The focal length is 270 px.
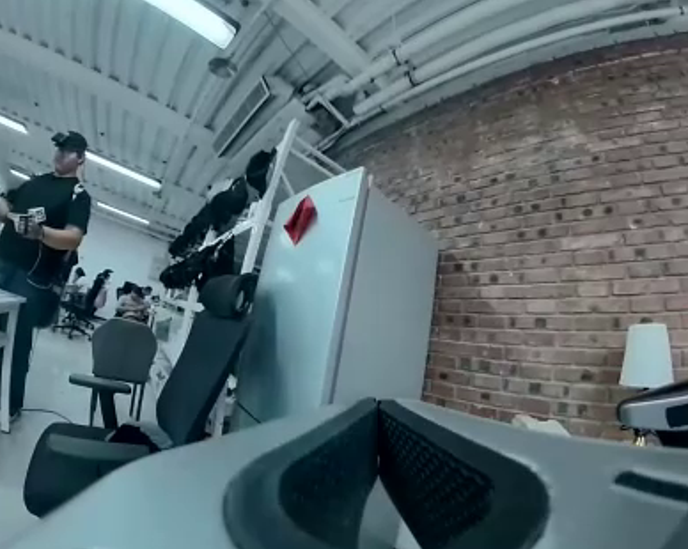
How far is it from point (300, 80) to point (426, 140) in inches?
49.12

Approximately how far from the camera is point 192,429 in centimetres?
62.0

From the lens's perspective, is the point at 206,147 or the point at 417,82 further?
the point at 206,147

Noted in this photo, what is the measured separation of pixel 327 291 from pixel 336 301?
0.050 meters

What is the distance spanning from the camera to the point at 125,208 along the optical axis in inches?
165.98

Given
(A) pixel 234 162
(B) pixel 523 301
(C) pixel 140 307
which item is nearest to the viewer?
(B) pixel 523 301

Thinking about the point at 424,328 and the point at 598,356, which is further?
the point at 424,328

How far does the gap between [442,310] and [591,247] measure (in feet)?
2.086

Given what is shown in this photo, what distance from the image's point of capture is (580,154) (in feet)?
2.585

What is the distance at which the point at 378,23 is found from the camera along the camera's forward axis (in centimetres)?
133.1

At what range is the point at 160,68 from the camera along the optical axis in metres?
1.821

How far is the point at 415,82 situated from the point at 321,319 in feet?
4.827

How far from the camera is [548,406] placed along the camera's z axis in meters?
0.685

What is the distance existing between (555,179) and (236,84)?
98.57 inches

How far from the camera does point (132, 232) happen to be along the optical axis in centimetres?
502.7

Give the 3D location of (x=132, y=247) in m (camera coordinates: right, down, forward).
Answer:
(-4.566, -0.575, 5.004)

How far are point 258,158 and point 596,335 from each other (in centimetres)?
151.3

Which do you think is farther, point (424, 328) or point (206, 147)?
point (206, 147)

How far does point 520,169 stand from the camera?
98.2cm

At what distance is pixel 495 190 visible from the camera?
1.051m

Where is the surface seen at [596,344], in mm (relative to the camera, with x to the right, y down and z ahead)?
(804, 231, 629)

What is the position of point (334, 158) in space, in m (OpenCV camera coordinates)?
(-0.094, -0.996, 2.183)

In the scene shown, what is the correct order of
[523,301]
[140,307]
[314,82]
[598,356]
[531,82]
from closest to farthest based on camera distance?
1. [598,356]
2. [523,301]
3. [531,82]
4. [314,82]
5. [140,307]
